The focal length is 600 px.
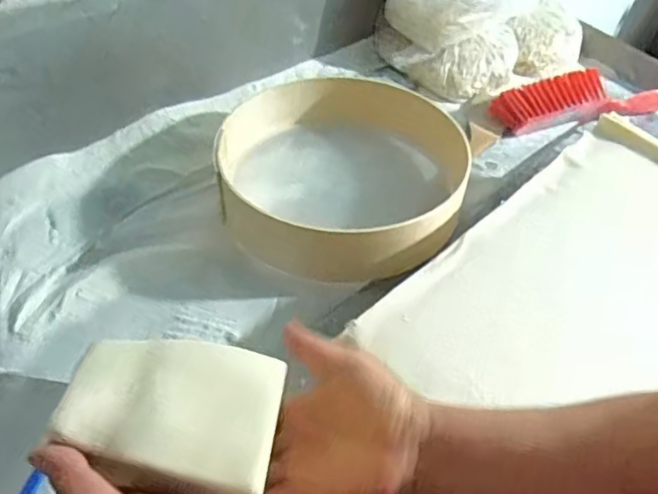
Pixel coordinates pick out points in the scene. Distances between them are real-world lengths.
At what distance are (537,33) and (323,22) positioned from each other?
0.345 meters

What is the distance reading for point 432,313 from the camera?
0.530 meters

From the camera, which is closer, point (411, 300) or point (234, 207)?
point (411, 300)

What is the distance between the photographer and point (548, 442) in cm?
35.2

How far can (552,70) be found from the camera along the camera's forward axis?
0.949 metres

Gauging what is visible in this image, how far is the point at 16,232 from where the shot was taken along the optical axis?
657 millimetres

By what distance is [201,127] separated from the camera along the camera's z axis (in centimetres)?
80.7

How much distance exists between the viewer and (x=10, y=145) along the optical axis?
26.94 inches

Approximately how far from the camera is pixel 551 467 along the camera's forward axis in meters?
0.341

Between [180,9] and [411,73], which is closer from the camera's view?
[180,9]

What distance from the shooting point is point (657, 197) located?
658 mm

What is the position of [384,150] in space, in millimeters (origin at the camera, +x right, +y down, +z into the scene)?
(74, -127, 795)

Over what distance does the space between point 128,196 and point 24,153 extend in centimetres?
12.1

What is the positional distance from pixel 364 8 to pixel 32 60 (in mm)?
507

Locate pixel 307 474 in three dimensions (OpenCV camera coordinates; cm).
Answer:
(-1.3, 14.2, 37.8)

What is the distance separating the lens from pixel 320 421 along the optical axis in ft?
1.282

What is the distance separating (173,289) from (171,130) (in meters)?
0.239

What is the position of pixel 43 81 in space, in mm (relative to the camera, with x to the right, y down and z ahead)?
(-315, -183, 678)

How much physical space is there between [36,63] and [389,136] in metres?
0.421

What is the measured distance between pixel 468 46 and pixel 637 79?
323 mm

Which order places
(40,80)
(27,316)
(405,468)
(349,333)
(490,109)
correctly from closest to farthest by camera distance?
(405,468) < (349,333) < (27,316) < (40,80) < (490,109)

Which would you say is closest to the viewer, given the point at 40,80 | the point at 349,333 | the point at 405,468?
the point at 405,468
